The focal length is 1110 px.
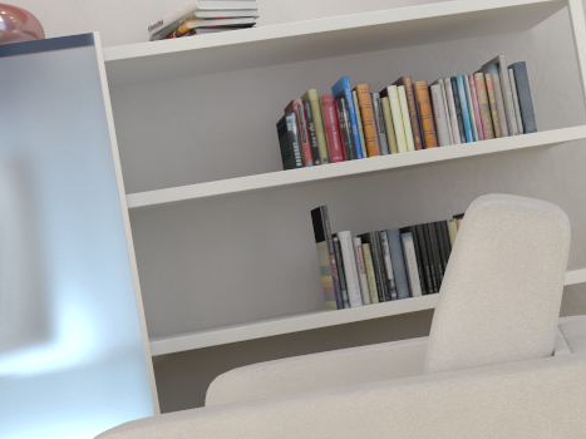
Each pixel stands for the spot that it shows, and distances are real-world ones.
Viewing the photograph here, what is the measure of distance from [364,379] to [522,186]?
5.99 ft

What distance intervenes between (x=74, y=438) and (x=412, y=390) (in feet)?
5.57

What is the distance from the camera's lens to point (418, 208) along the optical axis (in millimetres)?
4053

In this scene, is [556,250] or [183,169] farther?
[183,169]

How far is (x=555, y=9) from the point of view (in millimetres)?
3856

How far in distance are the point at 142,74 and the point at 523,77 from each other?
127cm

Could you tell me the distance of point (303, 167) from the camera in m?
3.57

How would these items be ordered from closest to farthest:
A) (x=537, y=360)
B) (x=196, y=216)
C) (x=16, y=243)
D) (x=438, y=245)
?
(x=537, y=360) → (x=16, y=243) → (x=438, y=245) → (x=196, y=216)

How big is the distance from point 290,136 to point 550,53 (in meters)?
1.18

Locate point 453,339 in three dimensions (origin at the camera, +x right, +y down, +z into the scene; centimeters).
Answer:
(26, 20, 182)

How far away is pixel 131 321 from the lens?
126 inches

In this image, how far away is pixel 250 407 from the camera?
1.76 meters

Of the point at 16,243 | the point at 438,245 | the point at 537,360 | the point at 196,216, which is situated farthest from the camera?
the point at 196,216

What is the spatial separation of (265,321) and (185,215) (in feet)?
1.88

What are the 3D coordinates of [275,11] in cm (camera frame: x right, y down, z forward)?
(-6, -75, 402)

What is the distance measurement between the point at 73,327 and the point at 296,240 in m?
1.06

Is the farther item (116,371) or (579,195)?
(579,195)

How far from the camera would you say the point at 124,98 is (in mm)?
3916

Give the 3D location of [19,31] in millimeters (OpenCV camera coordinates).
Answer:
(-834, -571, 3377)

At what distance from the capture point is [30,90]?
320 cm

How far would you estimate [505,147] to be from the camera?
143 inches

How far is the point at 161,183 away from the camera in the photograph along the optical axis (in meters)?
3.91
